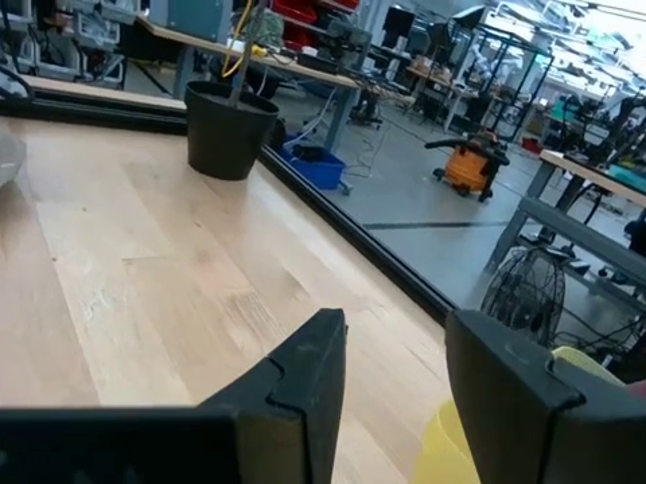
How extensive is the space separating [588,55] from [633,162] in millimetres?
2319

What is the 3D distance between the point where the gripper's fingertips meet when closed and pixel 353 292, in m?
0.33

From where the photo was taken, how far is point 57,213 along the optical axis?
39.6cm

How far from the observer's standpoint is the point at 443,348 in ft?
1.29

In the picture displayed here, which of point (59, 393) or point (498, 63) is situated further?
point (498, 63)

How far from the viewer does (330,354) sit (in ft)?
0.26

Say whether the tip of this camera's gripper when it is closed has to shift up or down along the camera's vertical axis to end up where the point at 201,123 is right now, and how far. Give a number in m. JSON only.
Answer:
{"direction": "up", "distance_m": 0.161}

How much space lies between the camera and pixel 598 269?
2.30 metres

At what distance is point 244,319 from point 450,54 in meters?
4.75

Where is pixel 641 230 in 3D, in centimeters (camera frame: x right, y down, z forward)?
(154.4, -5.6, 199.7)

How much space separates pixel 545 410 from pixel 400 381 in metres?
0.29

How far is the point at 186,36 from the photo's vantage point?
1.91 metres

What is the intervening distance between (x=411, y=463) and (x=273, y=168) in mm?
466

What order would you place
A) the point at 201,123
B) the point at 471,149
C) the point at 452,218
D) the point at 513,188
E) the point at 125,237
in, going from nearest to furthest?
the point at 125,237 → the point at 201,123 → the point at 452,218 → the point at 471,149 → the point at 513,188

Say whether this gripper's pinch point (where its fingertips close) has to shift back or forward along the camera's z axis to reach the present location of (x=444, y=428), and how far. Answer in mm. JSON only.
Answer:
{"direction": "forward", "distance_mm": 125}

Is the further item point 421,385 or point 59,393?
point 421,385

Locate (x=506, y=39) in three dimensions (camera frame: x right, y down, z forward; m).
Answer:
(1.819, -2.006, 4.179)

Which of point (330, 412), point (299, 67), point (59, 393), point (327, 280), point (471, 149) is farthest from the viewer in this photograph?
point (471, 149)

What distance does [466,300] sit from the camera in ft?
7.11

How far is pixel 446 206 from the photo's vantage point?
3.44 m

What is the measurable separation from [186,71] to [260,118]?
6.516 ft

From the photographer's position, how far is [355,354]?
1.157ft

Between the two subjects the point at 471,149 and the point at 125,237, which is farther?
the point at 471,149

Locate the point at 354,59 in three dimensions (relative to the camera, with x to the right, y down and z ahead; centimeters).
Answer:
(24.6, -139.1, 331.4)

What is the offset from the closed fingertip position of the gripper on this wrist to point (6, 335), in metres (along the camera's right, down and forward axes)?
(-0.207, 0.037, 0.164)

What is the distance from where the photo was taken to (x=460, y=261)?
2594 millimetres

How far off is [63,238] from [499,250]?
249.2 centimetres
